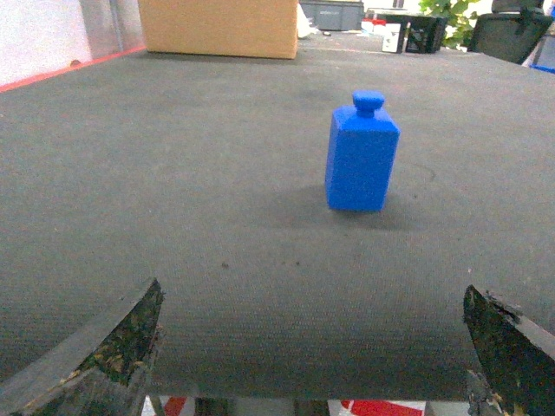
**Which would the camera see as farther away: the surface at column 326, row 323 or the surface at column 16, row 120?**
I think the surface at column 16, row 120.

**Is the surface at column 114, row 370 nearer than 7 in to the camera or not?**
yes

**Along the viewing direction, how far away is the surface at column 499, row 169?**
Depth: 15.2 in.

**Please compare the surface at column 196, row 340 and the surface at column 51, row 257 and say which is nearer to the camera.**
Looks like the surface at column 196, row 340.

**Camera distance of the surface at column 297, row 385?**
7.3 in.

